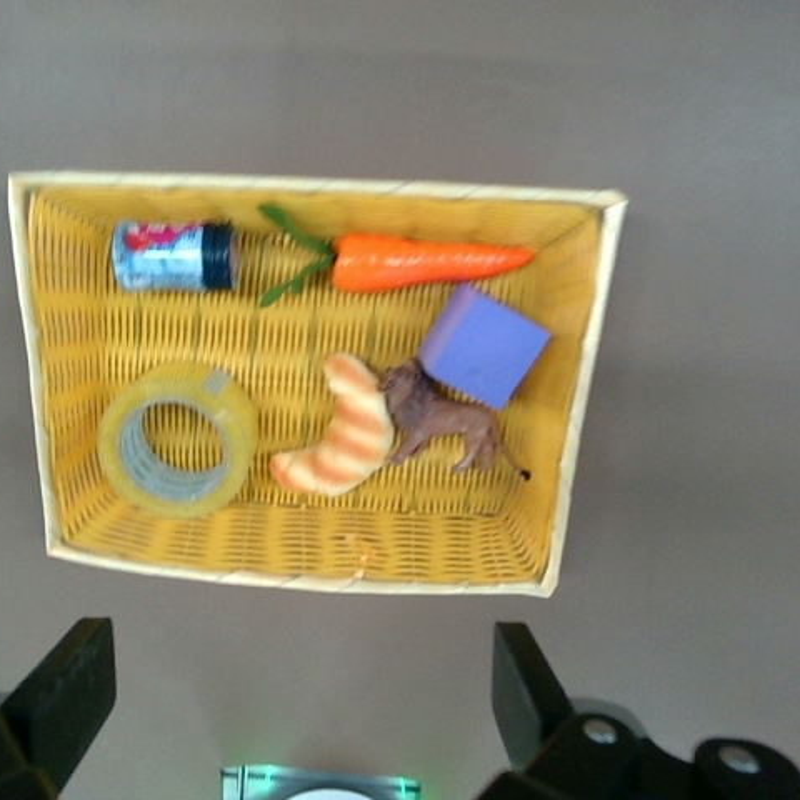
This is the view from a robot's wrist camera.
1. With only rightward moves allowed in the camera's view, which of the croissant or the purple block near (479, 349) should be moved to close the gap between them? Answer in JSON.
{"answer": "the croissant"}
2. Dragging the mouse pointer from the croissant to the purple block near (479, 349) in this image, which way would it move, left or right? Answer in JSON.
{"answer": "right"}
